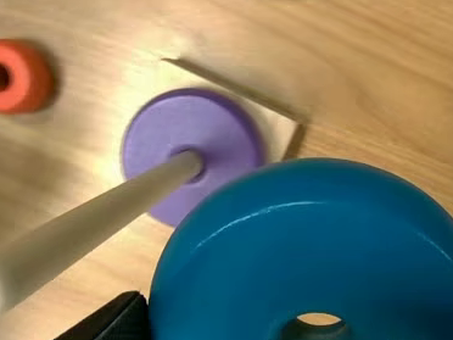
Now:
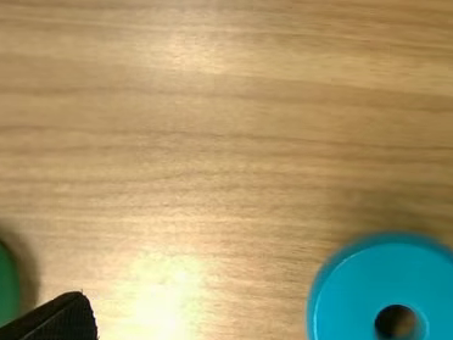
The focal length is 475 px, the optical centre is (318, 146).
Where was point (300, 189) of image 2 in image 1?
out of view
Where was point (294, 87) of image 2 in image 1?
out of view
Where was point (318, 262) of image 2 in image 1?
out of view
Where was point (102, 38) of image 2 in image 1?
out of view
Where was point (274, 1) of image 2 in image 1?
out of view
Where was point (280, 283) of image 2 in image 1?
out of view
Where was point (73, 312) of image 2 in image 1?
on the gripper
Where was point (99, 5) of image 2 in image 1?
out of view
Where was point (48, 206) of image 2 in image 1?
out of view
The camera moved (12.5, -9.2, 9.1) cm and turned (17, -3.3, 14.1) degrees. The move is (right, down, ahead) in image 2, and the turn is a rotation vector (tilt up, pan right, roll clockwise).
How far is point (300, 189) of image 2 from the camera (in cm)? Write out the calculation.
In image 1: out of view, so can't triangulate
Depth by eye: about 18.6 cm
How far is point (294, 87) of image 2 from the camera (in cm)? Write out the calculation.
In image 1: out of view, so can't triangulate
Depth by eye: about 19.0 cm
